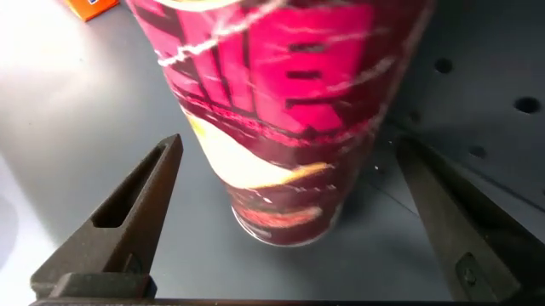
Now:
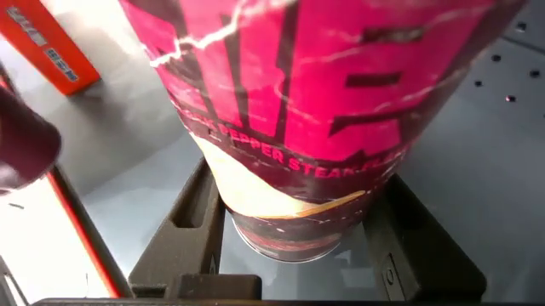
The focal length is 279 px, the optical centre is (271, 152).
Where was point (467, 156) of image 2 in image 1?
[321, 255]
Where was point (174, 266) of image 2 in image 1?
on the gripper
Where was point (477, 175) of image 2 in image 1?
[328, 286]
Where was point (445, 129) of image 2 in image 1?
hidden
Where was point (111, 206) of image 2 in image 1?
out of view
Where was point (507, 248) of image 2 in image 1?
out of view
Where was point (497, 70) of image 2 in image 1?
hidden
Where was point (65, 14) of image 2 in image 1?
out of view
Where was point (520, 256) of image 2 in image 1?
out of view
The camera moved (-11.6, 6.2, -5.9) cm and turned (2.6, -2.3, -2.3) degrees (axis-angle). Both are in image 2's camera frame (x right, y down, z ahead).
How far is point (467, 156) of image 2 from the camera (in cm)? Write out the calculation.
Same point in image 1: (321, 255)
Lens distortion: small
With the camera's turn undone = (321, 255) rotated by (-2.6, 2.3, 2.3) degrees = (329, 273)
Shift in x = 329 - 467 = -138 px
Pixels from centre = 329 - 271 = 58 px
Depth = (focal length * move right - pixels from centre * move ahead) / shift = (279 * (-11.6) - 58 * (-5.9)) / (-138) = (-3236.4 - (-342.2)) / (-138) = -2894.2 / (-138) = 21.0 cm
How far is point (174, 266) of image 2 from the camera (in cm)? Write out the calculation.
Same point in image 1: it moves with the camera, so can't triangulate
Depth by eye ≈ 7.2 cm
